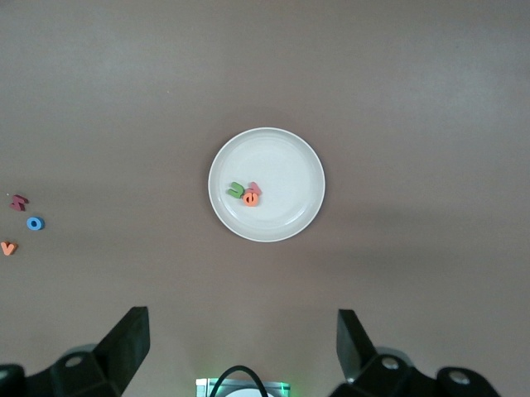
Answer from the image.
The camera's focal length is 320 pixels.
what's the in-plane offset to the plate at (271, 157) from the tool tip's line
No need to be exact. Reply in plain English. 22 millimetres to the right and 87 millimetres up in the tool frame.
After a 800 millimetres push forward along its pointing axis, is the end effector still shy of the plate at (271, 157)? no
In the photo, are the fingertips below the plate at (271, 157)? Yes.
